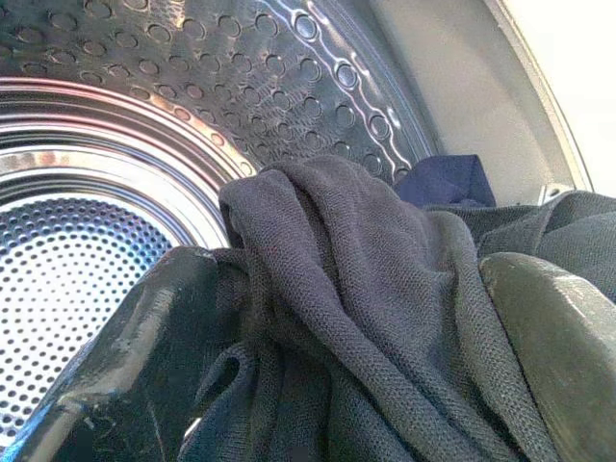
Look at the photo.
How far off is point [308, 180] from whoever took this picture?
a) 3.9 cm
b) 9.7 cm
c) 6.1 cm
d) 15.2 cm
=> b
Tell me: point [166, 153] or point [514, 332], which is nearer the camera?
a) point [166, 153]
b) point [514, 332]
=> b
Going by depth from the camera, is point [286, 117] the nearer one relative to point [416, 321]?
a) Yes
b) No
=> b
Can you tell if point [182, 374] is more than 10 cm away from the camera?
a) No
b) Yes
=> a
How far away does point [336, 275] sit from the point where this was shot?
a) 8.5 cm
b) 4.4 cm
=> a
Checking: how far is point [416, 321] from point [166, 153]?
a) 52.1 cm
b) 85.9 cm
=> a
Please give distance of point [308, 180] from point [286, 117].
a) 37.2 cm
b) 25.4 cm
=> a
